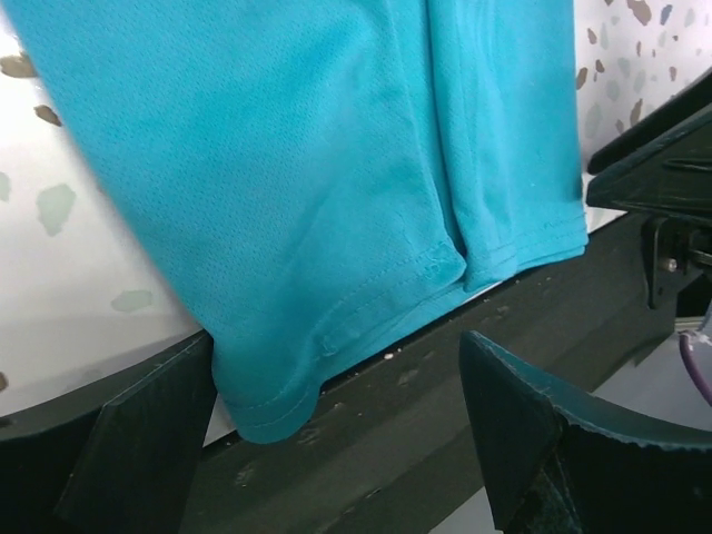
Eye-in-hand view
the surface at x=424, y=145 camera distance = 17.3 cm
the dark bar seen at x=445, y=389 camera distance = 21.6 cm
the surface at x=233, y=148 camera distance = 13.3 cm
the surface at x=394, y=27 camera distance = 15.4 cm
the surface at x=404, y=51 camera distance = 16.2 cm
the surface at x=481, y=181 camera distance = 18.7 cm
